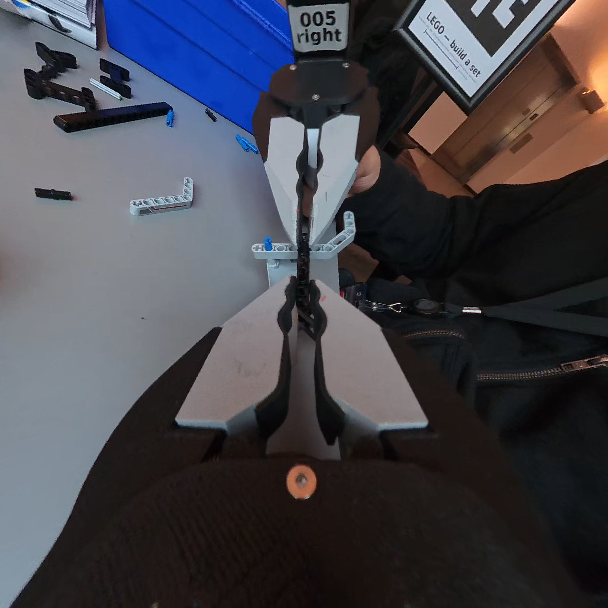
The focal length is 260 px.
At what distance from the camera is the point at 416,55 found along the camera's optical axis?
1.810ft

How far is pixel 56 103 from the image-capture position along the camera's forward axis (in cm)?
19.8

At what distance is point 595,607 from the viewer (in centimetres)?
16.8

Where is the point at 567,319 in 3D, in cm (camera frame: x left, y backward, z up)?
(-22.9, -22.2, -1.3)

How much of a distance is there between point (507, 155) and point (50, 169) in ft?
21.345

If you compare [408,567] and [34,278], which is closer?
[408,567]

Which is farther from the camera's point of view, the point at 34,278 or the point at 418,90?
the point at 418,90

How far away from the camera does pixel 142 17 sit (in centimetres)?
25.4

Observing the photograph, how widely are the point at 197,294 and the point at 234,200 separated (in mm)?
122

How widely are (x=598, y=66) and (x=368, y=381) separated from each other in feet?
22.097

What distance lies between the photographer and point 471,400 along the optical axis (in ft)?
0.664

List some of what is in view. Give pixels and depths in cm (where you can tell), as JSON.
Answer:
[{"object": "light grey bent beam", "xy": [279, 247], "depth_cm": 16.2}, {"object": "grey panel", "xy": [279, 271]}, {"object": "long black beam", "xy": [112, 117], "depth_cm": 21.4}, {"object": "grey L-beam", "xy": [161, 202], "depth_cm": 19.3}, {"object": "blue bin", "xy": [197, 42], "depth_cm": 26.7}]

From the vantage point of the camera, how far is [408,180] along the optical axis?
335 millimetres

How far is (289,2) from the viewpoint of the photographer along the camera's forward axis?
16.4cm

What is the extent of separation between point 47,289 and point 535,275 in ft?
1.292

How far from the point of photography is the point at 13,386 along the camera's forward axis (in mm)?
109

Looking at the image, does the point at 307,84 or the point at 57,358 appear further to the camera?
the point at 307,84

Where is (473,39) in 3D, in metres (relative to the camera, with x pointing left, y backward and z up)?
(-0.347, -0.522, 0.541)
